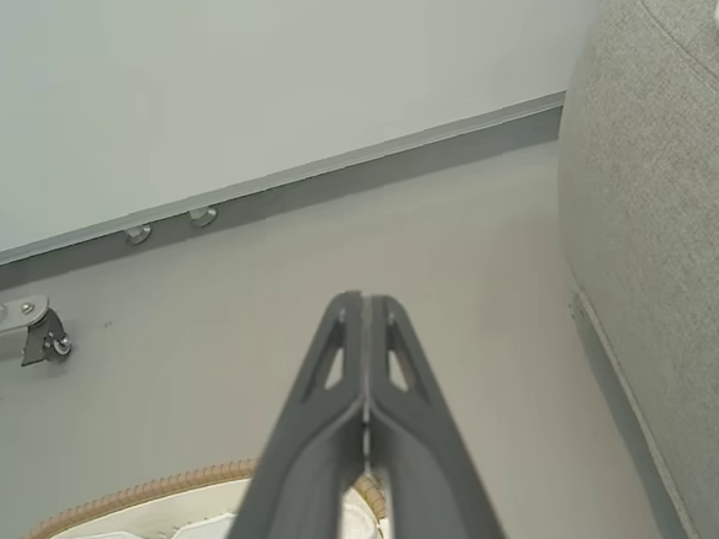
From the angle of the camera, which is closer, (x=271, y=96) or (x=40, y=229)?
(x=271, y=96)

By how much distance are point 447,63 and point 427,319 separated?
283mm

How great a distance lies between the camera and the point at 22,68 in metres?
0.629

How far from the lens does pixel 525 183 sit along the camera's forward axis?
0.730m

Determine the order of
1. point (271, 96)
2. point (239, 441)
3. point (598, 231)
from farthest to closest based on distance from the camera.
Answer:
point (271, 96), point (239, 441), point (598, 231)

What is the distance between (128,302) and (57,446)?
0.667 ft

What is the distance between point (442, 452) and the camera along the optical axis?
0.243 feet

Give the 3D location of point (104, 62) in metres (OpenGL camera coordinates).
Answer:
(-0.272, 0.221, -0.633)

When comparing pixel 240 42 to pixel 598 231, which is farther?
pixel 240 42

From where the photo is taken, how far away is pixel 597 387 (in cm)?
53.6

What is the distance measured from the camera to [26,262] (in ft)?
3.038

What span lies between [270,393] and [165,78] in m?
0.359

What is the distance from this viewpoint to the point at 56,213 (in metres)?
0.772

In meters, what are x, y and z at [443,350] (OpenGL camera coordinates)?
(0.084, -0.080, -0.606)

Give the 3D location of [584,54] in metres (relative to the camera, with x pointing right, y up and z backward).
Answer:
(0.142, 0.136, -0.383)

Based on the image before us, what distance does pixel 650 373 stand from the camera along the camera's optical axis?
1.100ft

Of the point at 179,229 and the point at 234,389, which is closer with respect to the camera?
the point at 234,389

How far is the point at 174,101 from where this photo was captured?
0.672 m

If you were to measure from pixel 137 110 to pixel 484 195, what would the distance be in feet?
1.368

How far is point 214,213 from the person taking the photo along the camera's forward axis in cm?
86.1

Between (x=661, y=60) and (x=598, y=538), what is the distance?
13.56 inches

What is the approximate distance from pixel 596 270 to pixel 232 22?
1.440 ft

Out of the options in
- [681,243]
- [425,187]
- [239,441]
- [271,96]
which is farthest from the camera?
[425,187]
